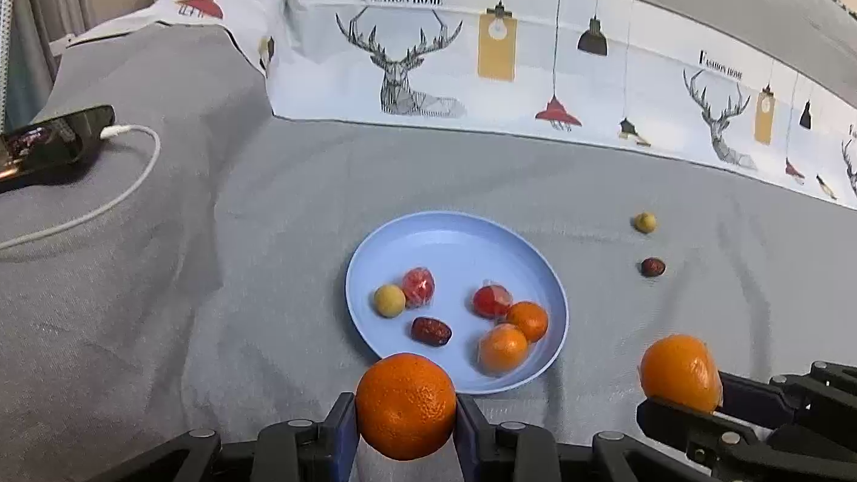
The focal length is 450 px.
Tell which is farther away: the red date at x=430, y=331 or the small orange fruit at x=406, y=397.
Probably the red date.
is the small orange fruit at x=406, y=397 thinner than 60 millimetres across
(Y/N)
Y
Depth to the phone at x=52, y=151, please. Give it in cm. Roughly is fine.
Close to 22 centimetres.
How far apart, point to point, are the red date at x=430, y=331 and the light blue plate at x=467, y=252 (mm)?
My estimate is 109 millimetres.
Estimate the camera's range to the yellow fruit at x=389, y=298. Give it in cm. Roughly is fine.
Maybe 37 centimetres.
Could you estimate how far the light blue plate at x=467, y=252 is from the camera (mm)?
About 436 millimetres from the camera.
